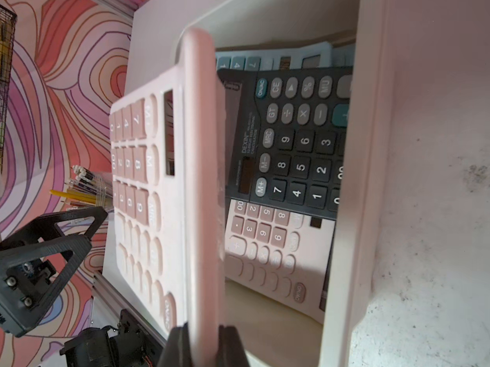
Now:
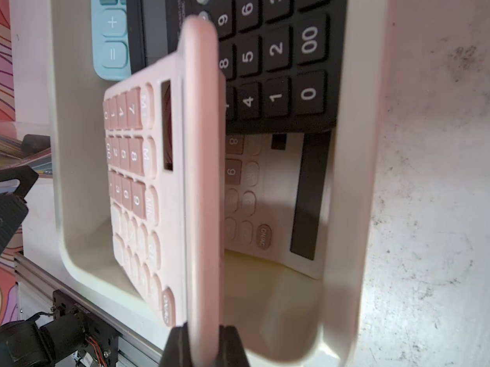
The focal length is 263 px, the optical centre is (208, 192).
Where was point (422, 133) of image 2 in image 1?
[442, 229]
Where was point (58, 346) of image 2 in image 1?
[121, 357]
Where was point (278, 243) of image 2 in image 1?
[310, 300]
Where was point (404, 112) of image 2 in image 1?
[427, 209]
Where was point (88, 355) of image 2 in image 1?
out of view
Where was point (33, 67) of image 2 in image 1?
hidden
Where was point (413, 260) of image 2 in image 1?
[437, 339]
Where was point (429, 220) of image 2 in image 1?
[450, 304]
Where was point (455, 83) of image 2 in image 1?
[470, 192]
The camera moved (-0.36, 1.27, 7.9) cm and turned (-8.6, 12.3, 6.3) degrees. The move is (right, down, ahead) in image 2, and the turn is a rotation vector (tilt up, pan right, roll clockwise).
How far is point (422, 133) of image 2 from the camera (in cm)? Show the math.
In image 1: (442, 229)
Lens distortion: small
Corrected for the turn = (442, 229) rotated by (8.6, -12.3, -6.3) degrees = (356, 168)
Shift in x = 356 - 422 = -66 px
Pixels from centre = 356 - 208 = 148 px
Depth = (focal length * move right - pixels from centre * move ahead) / shift = (263 * (-0.36) - 148 * 7.9) / (-66) = (-94.68 - 1169.2) / (-66) = -1263.88 / (-66) = 19.1 cm
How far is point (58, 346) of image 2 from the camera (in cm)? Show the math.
In image 1: (121, 357)
Lens distortion: small, but non-square pixels can throw off triangulation
Depth ≈ 42.8 cm
